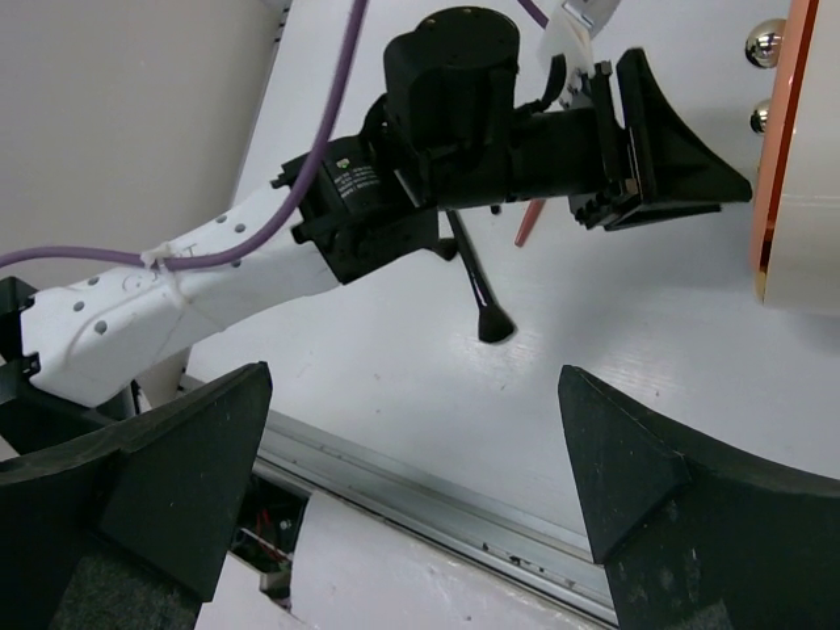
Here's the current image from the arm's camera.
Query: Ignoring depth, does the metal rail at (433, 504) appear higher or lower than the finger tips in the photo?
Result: The metal rail at (433, 504) is lower in the photo.
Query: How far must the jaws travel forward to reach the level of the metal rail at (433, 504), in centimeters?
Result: Estimated 11.3 centimeters.
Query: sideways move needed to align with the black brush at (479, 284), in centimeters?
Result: Around 5.5 centimeters right.
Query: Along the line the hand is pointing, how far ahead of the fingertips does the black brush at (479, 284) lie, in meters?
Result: 0.298 meters along the approach axis.
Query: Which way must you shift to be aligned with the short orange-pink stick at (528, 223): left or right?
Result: I'm going with right.
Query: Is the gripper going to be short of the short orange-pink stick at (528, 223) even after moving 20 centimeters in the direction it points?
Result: Yes.
